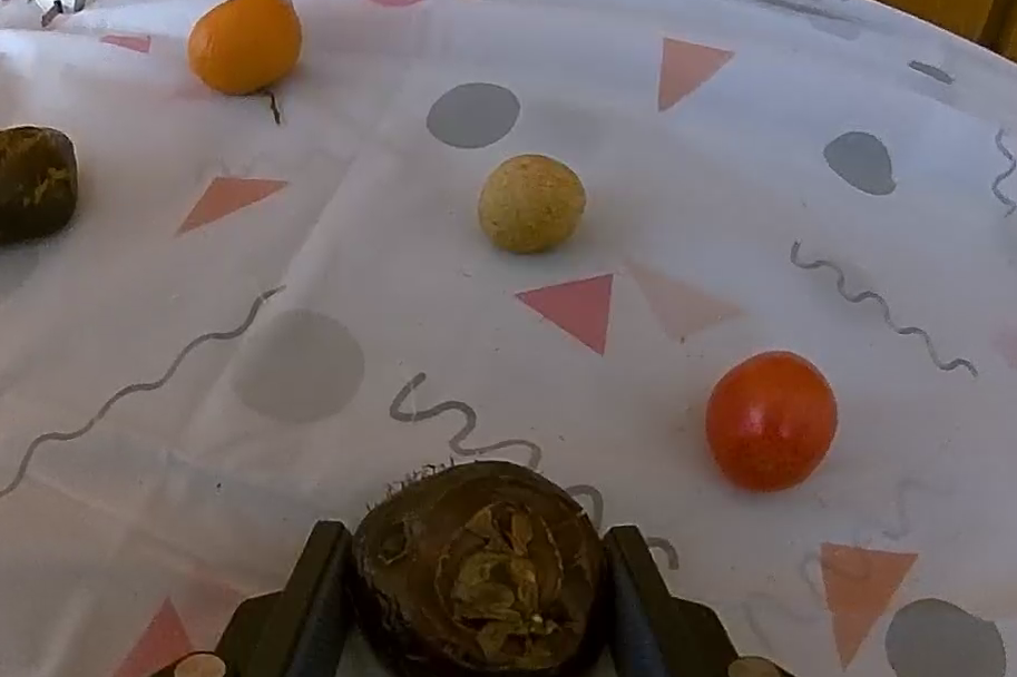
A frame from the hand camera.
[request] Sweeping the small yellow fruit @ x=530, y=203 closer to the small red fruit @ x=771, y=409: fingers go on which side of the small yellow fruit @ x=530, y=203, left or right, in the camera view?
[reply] left
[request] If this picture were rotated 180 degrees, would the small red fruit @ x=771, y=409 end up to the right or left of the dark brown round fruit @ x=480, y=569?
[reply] left
